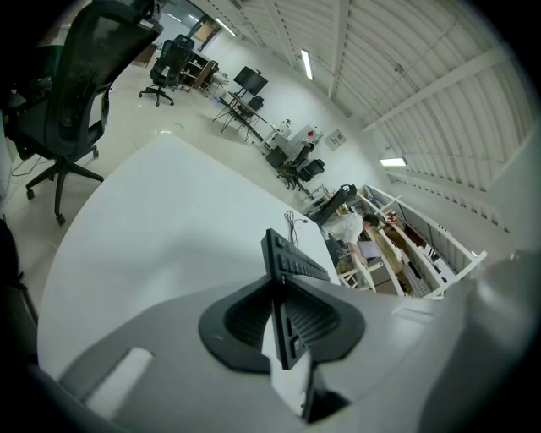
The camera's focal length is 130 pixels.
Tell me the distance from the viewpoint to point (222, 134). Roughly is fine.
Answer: That's 2.26 m.
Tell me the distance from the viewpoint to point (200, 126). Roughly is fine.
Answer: That's 1.81 m.
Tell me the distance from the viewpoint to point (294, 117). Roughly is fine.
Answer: That's 3.42 m.
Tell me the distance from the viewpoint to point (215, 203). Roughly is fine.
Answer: That's 0.28 m.
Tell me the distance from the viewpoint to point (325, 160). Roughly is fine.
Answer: That's 3.57 m.
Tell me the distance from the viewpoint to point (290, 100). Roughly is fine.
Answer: That's 3.24 m.
